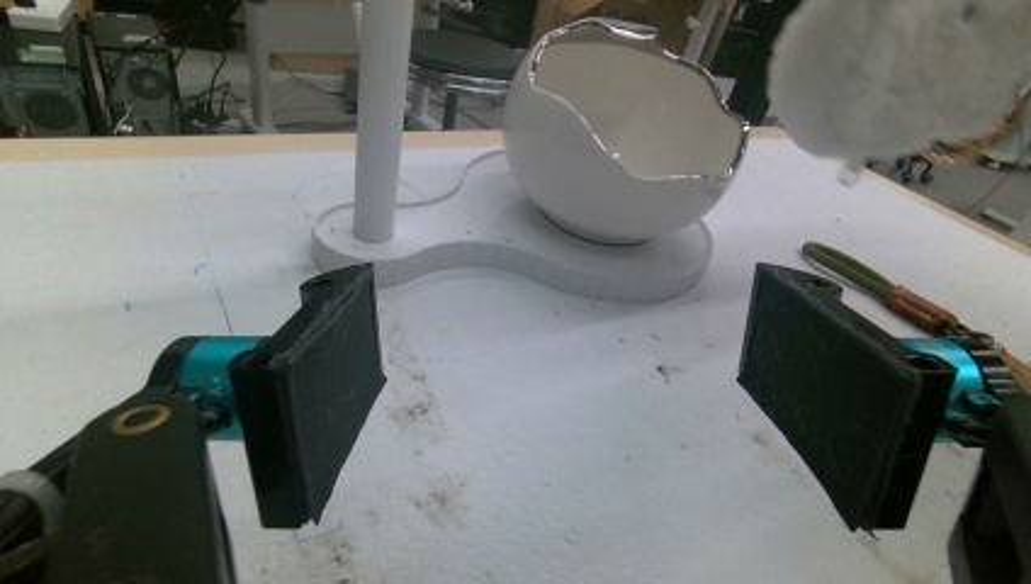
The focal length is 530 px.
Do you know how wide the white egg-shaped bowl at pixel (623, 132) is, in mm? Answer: 126 millimeters
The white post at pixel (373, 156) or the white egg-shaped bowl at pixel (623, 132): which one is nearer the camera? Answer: the white post
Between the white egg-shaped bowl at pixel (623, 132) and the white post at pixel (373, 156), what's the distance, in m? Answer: 0.181 meters
